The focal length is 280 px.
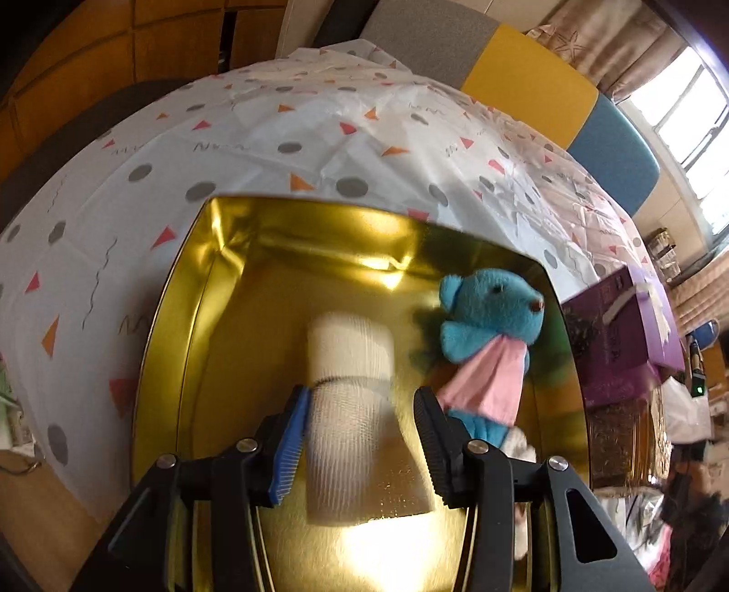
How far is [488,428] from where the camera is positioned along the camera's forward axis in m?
0.158

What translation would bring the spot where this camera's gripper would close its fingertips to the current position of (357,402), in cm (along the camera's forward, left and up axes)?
(-0.6, 0.2, -0.4)

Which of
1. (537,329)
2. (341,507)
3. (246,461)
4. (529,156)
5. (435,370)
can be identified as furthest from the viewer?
(529,156)

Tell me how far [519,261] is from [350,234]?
0.146 m

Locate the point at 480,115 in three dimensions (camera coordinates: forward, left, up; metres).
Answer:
(0.534, -0.306, 0.523)

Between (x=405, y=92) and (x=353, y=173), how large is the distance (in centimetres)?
27.0

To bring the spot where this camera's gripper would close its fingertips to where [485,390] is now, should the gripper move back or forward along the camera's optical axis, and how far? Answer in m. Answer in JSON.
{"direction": "forward", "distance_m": 0.024}

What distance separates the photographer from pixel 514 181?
0.397 m

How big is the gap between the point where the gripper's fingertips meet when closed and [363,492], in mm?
49

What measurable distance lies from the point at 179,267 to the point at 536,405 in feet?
0.931

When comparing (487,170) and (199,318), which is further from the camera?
(487,170)

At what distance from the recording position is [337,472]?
0.099 m

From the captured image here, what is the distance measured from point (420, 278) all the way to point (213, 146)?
0.889 ft

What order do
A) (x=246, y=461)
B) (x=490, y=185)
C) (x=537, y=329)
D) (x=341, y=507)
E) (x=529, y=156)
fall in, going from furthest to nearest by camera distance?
1. (x=529, y=156)
2. (x=490, y=185)
3. (x=537, y=329)
4. (x=341, y=507)
5. (x=246, y=461)

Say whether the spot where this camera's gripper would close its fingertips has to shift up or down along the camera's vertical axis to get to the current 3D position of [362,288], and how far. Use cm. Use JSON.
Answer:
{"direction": "up", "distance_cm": 5.7}

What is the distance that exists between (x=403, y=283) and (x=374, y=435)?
13.5 centimetres

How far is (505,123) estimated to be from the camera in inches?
23.13

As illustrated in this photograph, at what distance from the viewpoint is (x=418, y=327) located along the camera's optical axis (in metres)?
0.206

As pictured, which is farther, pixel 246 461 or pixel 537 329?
pixel 537 329

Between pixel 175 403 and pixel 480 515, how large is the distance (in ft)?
0.523

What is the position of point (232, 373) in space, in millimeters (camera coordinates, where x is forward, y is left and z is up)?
(155, 79, -33)

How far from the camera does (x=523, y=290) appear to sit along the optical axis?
157 millimetres

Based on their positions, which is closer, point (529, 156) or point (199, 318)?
point (199, 318)

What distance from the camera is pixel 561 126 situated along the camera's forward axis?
537mm

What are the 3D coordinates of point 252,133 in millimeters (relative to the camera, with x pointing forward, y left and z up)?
(261, 130, 220)

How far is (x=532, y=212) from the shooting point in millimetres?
372

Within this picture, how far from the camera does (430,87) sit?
1.266 ft
